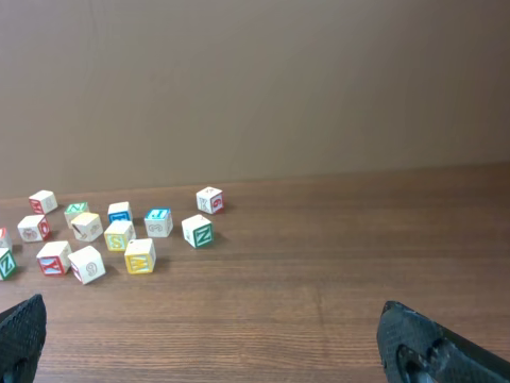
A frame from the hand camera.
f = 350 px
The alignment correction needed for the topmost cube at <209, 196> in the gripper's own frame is 0.7 cm to the left and 15.4 cm down.
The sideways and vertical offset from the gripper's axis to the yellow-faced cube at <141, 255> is 8.5 cm to the left and 16.8 cm down.
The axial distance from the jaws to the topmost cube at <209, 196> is 40.4 cm.
